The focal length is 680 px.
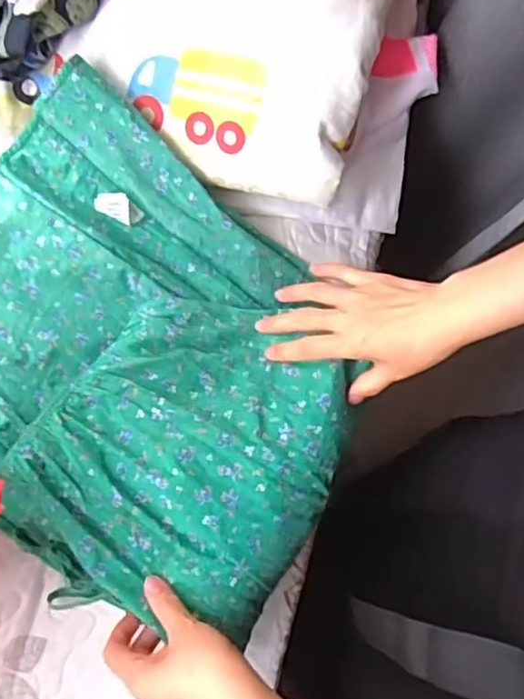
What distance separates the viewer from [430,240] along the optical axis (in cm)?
98.8

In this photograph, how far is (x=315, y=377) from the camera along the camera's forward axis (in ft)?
1.87

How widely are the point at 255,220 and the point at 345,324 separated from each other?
0.491 feet

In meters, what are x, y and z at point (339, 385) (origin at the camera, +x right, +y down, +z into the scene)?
(0.063, 0.029, 0.571)

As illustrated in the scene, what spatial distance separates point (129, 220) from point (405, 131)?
285mm

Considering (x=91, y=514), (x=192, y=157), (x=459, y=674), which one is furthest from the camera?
(x=192, y=157)

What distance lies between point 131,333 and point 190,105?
7.79 inches

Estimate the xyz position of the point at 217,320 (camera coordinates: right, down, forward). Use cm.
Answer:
(-3.9, -2.6, 59.2)

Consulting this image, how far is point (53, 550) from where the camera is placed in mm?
555

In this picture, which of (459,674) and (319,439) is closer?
(459,674)

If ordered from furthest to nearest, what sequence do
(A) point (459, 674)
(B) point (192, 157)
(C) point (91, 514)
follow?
1. (B) point (192, 157)
2. (C) point (91, 514)
3. (A) point (459, 674)

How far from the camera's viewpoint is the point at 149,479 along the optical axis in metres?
0.53

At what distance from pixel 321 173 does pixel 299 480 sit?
25.3 cm

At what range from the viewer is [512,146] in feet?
2.52

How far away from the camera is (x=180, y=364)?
1.837 feet

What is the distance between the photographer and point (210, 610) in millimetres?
532

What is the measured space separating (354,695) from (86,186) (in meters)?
0.60

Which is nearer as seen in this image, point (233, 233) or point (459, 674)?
point (459, 674)

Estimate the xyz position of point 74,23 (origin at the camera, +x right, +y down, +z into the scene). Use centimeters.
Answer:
(-15.8, -27.5, 54.5)

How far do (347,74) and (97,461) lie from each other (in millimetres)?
368

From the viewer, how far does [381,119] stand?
25.29 inches

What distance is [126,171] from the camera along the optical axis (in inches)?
22.37
